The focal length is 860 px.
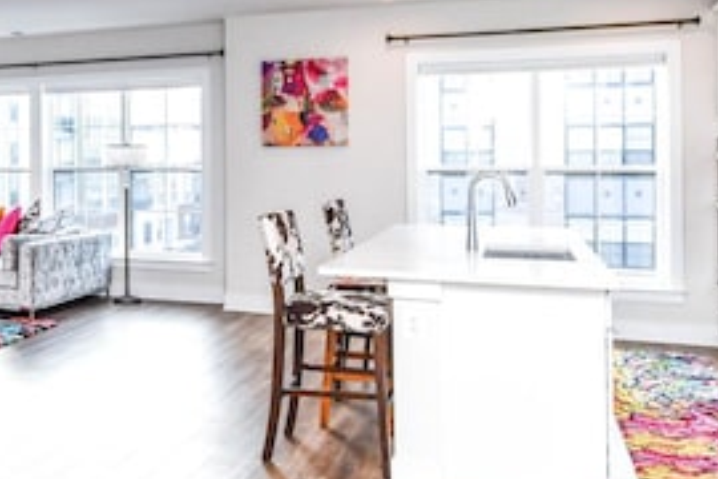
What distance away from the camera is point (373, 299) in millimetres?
4309

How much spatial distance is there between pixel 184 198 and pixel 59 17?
2.01 metres

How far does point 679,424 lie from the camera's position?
4.65m

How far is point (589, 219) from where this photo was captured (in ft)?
23.0

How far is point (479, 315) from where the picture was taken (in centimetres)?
343

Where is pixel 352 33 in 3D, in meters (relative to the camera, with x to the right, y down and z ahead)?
(-0.08, -1.69, 7.14)

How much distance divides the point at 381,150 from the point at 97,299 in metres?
3.04

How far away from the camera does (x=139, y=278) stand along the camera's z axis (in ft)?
26.2

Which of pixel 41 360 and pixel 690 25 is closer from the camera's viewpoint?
pixel 41 360

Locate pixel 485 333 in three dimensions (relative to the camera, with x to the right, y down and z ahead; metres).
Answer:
(0.45, 0.36, 3.43)

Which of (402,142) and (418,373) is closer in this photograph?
(418,373)

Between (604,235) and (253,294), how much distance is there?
2794mm

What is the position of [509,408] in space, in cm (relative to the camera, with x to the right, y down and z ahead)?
(54, 63, 344)

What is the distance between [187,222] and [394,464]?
4.91 meters

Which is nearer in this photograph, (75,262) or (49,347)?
(49,347)

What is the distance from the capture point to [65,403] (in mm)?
4444

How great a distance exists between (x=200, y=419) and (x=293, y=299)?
869 mm

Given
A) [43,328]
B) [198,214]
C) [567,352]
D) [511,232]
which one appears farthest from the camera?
[198,214]

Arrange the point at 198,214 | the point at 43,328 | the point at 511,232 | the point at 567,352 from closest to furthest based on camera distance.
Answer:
1. the point at 567,352
2. the point at 511,232
3. the point at 43,328
4. the point at 198,214

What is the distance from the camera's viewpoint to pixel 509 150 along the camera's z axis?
7.06 meters

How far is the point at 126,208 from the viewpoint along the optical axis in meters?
7.84

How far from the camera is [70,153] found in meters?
8.13

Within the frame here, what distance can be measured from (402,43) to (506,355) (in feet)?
13.6
